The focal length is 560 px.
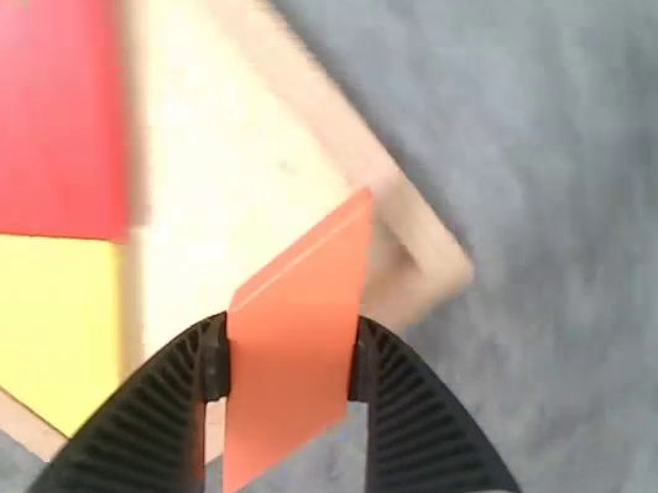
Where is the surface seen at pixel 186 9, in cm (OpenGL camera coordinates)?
(-3.2, 5.4, -12.6)

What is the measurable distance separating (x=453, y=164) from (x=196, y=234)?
71mm

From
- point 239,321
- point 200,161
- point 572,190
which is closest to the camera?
point 239,321

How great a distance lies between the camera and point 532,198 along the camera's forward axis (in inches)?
6.35

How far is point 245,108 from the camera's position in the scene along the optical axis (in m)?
0.136

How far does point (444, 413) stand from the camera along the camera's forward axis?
9.8 centimetres

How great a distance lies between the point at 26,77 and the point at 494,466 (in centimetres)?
12.4

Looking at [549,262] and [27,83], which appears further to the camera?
[549,262]

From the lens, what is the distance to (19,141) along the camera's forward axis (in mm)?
130

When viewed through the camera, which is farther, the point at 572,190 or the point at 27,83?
the point at 572,190

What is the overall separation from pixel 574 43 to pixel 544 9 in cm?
1.2

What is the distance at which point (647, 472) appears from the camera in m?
0.214

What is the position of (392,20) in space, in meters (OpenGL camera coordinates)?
(0.015, 0.055, -0.137)

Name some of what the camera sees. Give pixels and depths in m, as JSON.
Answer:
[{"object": "red triangle", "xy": [35, 120], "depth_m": 0.129}, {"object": "wooden tray", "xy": [421, 257], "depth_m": 0.160}]

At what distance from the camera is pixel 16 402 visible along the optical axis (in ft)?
0.509

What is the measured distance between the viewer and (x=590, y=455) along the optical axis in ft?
0.669

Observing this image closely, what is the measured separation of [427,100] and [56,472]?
11.6 cm

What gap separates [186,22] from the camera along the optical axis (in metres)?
0.127
